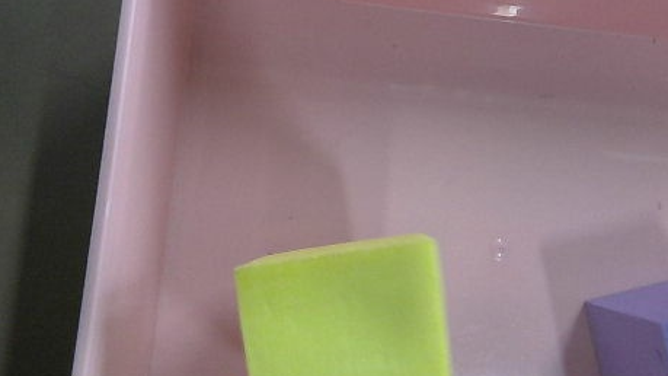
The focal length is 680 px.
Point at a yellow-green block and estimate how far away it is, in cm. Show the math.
Location: (344, 319)
Endpoints: (246, 358), (446, 337)
Size in pixels = √((446 − 246)² + (358 − 337)²) = 201 px
Physical size ≈ 4.9 cm
Distance from the camera = focal length × physical size ÷ size in pixels = 680 × 4.9 ÷ 201 = 16.6 cm
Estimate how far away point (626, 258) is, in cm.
32.9
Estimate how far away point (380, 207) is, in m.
0.314
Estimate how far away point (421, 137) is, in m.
0.322
